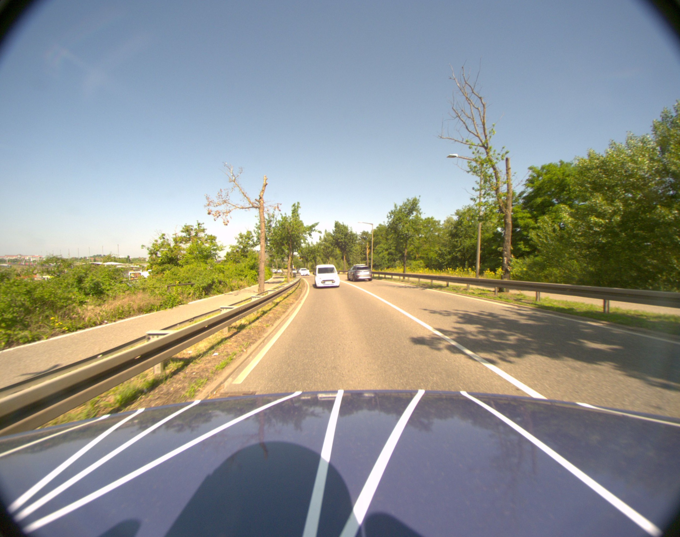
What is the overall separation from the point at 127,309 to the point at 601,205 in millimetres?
17210

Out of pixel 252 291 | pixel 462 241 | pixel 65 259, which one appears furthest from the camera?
pixel 462 241

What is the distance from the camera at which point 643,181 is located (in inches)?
358

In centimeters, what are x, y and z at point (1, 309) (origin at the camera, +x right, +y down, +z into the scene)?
(-623, 71, 438)

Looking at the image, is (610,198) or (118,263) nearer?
(118,263)

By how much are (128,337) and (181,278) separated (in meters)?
7.24

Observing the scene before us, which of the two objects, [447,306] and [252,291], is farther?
[252,291]

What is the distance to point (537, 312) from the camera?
7.27 m

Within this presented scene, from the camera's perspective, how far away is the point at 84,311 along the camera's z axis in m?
6.53

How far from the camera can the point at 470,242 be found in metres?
32.8

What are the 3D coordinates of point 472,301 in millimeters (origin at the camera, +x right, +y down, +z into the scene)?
(5471, 1270, 9959)

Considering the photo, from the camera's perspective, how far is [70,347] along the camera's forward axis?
4778 millimetres

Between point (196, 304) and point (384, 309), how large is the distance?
7985mm

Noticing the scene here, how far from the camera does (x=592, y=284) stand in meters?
11.0

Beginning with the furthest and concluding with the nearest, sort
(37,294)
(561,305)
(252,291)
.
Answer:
1. (252,291)
2. (561,305)
3. (37,294)

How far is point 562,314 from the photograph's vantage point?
22.1ft

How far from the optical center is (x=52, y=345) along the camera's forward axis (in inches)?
192

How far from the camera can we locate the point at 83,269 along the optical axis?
25.9 feet

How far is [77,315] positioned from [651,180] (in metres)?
19.4

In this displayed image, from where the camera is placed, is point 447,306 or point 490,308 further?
point 447,306

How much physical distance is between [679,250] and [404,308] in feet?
33.6

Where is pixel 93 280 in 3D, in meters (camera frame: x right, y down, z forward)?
(-8.18, 0.30, 7.87)

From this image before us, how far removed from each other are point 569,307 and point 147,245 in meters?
22.4
